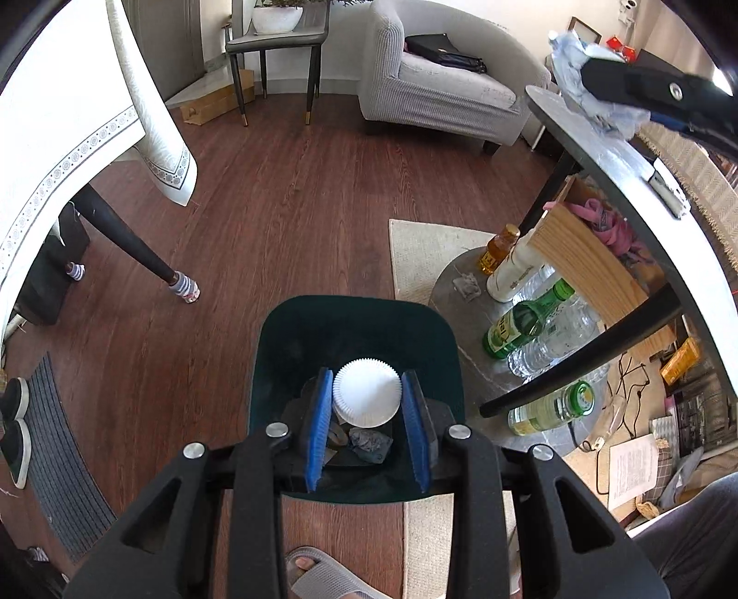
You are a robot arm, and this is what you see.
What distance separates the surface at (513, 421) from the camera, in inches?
About 15.7 inches from the camera.

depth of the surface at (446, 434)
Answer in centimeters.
It's 7.7 centimeters away.

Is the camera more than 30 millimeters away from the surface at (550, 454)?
Yes

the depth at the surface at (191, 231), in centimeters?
Approximately 69.7 centimeters.

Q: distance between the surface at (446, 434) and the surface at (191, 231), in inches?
roughly 33.8 inches

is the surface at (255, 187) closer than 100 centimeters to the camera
Yes

